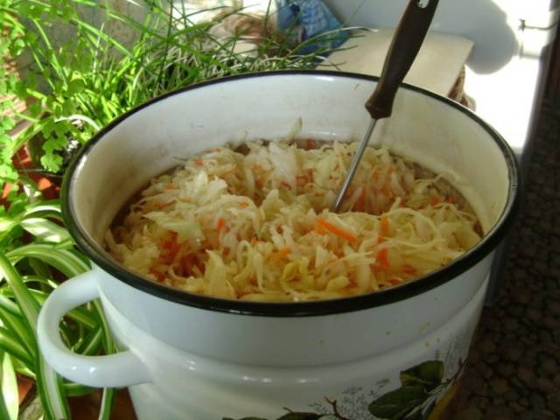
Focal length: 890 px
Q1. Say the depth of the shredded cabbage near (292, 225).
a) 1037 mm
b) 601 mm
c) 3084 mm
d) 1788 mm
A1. b

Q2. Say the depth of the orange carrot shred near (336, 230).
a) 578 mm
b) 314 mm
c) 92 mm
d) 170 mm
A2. a

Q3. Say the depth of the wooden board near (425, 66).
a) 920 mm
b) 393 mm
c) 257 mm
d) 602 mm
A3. a

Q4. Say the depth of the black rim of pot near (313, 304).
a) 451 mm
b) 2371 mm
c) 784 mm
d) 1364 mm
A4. a

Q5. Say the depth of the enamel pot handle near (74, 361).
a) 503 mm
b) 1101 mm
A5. a

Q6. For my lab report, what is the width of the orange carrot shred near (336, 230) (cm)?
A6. 0.5 cm

